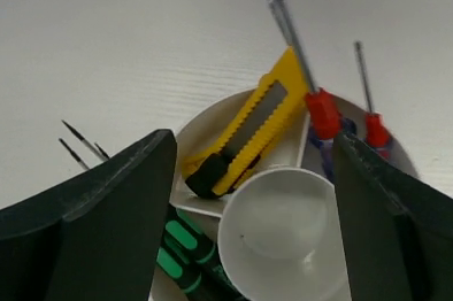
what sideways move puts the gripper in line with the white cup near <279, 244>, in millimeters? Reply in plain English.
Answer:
The side offset from the fingertips to the white cup near <279, 244> works out to 11 mm right.
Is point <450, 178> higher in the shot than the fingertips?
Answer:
No.
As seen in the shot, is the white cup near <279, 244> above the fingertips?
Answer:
No.
